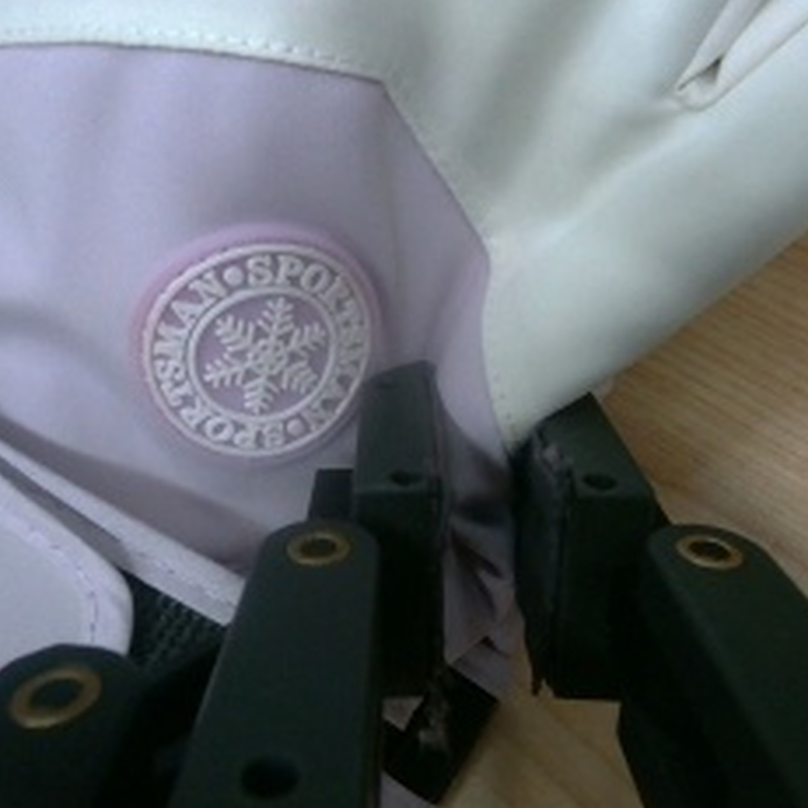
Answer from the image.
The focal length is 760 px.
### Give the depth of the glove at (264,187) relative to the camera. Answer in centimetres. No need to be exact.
around 8 cm

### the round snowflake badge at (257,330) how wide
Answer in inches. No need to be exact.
around 1 in

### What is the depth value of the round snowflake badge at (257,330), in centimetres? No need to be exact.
around 8 cm

